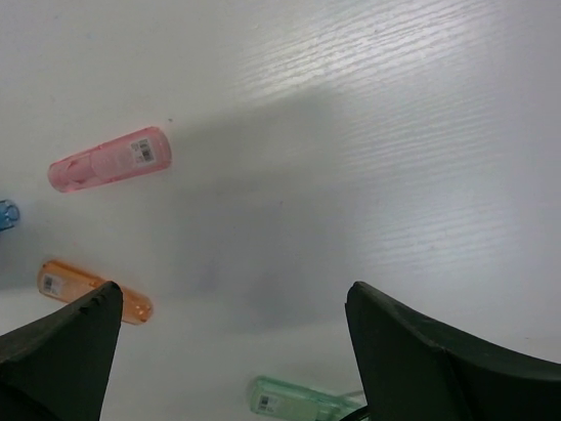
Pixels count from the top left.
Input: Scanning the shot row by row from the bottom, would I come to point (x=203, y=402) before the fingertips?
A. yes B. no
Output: A
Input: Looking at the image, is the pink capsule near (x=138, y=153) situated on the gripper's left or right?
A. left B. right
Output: A
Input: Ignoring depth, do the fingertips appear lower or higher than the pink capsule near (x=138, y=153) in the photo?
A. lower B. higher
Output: A
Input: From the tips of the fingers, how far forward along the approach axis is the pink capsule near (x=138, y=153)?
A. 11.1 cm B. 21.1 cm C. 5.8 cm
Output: A
